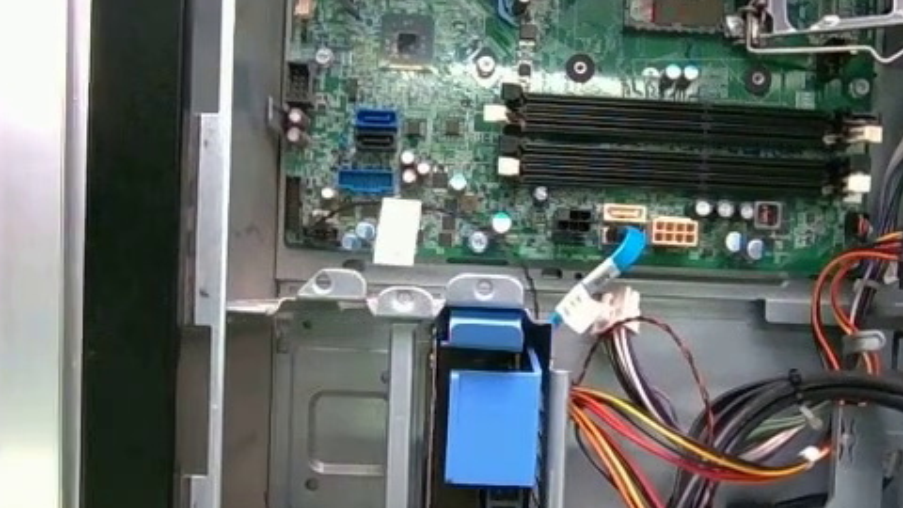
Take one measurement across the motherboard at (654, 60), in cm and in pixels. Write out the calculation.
Physical size ≈ 24.3 cm
Opposite edges: (289, 49), (873, 67)
Size in pixels = √((873 − 289)² + (67 − 49)²) = 584 px
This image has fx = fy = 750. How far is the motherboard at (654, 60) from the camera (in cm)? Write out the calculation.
Depth = focal length × physical size ÷ size in pixels = 750 × 24.3 ÷ 584 = 31.2 cm
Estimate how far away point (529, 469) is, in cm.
17.1
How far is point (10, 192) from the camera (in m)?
0.316
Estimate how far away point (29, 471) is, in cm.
32.1
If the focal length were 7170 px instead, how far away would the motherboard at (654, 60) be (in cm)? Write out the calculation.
Depth = focal length × physical size ÷ size in pixels = 7170 × 24.3 ÷ 584 = 298.3 cm
